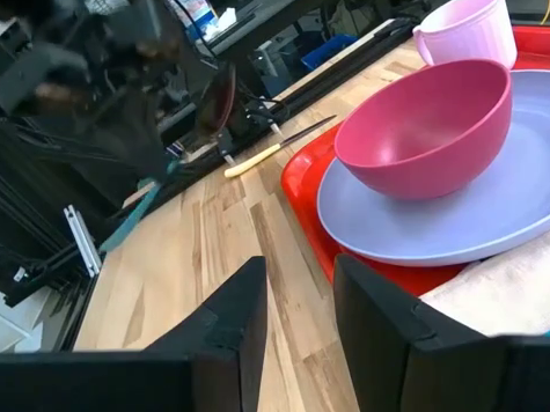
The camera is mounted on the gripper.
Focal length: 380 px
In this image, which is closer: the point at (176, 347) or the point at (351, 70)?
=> Looks like the point at (176, 347).
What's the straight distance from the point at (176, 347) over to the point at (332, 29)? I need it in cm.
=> roughly 401.6 centimetres
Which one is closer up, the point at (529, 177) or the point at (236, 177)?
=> The point at (529, 177), by the look of it.
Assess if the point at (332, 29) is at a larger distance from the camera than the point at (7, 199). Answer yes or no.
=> yes
